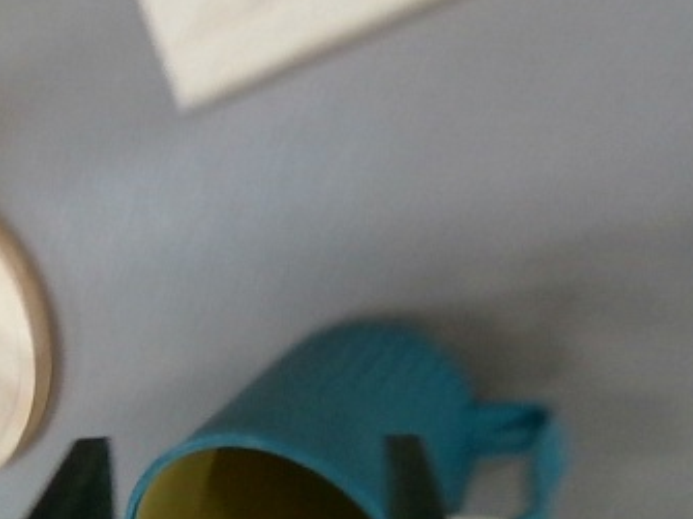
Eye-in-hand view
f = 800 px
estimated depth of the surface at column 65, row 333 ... 0.347 m.
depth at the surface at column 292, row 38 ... 0.263 m.
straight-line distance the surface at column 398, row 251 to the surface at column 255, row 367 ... 0.077 m.
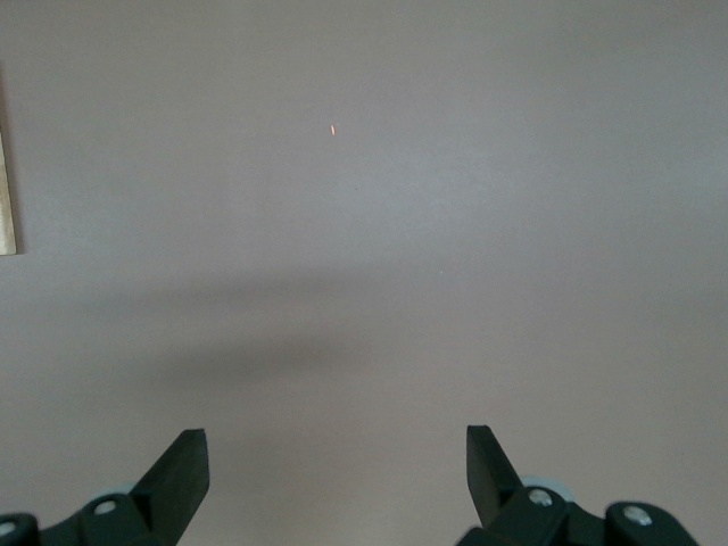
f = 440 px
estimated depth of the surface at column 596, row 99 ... 0.563 m.
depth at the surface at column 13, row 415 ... 0.586 m.
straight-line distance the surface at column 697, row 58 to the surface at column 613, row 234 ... 0.245 m.
